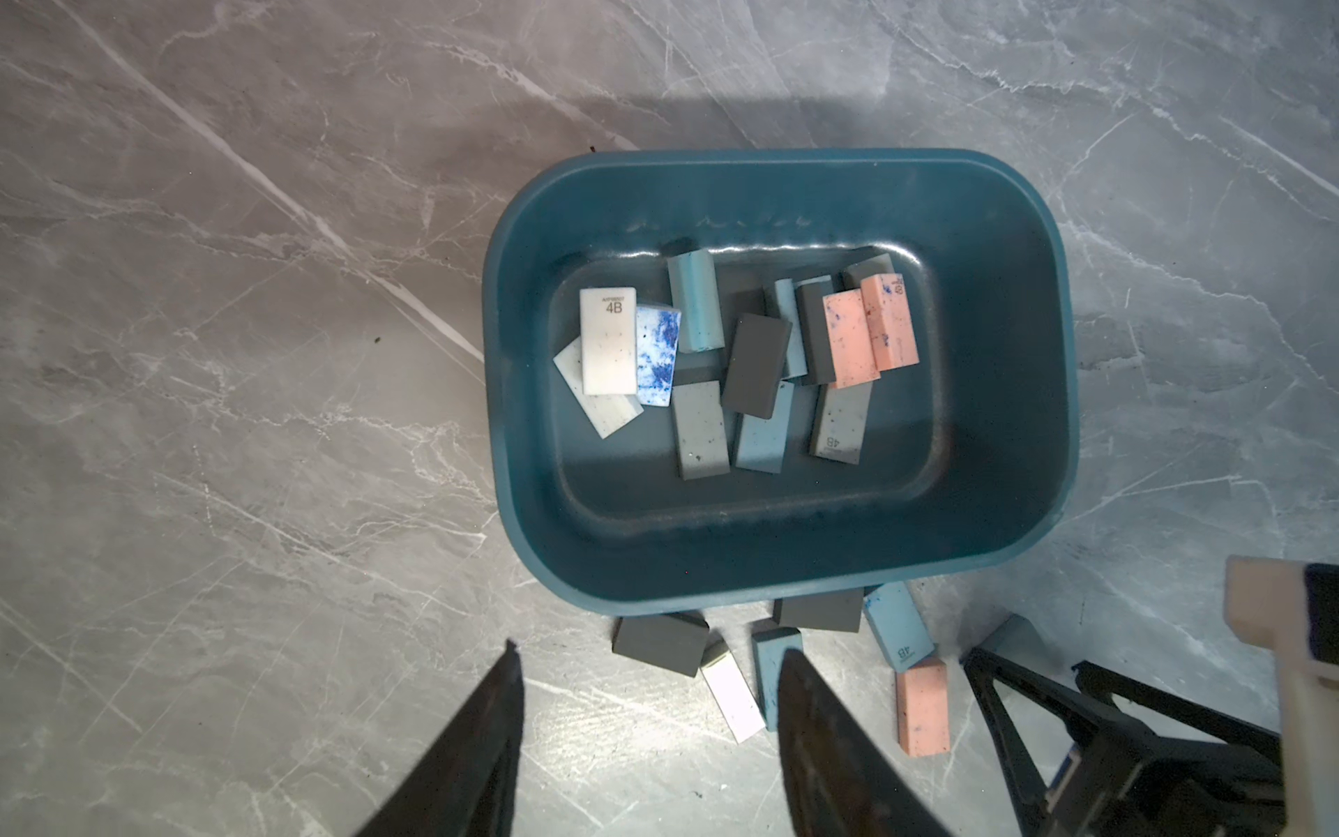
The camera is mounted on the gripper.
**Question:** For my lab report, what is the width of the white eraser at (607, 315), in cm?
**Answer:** 2.4 centimeters

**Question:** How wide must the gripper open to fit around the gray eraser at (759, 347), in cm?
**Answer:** 2.5 centimeters

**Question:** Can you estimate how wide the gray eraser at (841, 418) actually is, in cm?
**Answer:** 2.7 centimeters

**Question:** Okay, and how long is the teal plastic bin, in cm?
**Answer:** 24.3 centimeters

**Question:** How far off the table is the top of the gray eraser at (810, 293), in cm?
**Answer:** 3.8 centimeters

